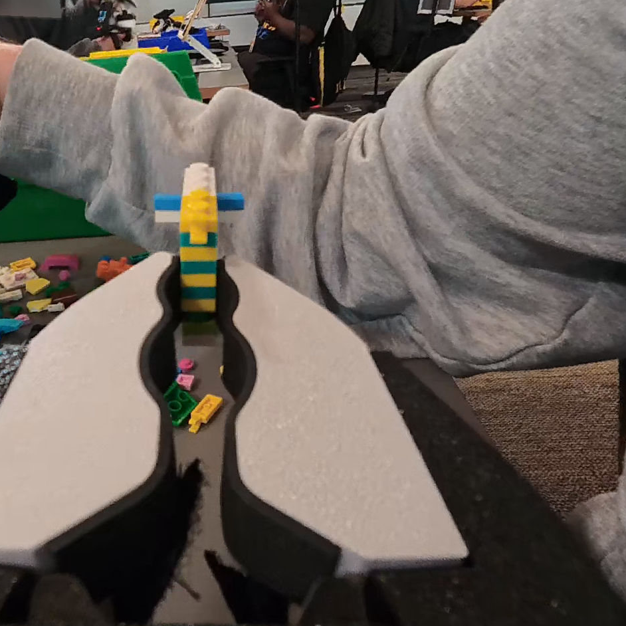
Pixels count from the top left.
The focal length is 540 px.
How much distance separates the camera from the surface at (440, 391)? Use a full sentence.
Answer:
The distance from the camera to the surface at (440, 391) is 277 mm.
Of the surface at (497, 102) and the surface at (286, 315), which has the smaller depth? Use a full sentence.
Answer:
Of the two, the surface at (497, 102) and the surface at (286, 315), the one nearest the camera is the surface at (286, 315).
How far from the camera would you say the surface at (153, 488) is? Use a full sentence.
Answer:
The picture puts the surface at (153, 488) at a depth of 69 mm.
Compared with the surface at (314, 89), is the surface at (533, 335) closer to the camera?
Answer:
Yes
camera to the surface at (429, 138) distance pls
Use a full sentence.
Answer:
Looking through the camera, the surface at (429, 138) is about 262 mm away.
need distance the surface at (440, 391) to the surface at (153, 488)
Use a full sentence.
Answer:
The surface at (153, 488) lies at a distance from the surface at (440, 391) of about 223 mm.
